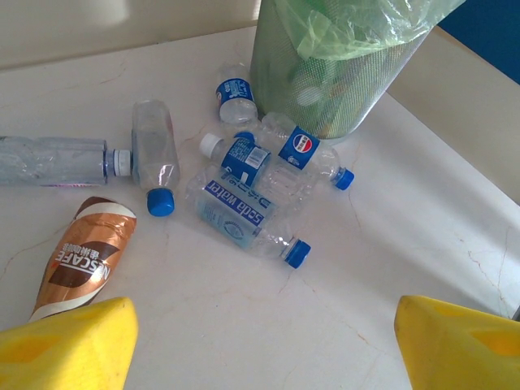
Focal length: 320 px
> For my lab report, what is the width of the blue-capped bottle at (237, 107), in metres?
0.053
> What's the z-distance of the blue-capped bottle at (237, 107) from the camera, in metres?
0.474
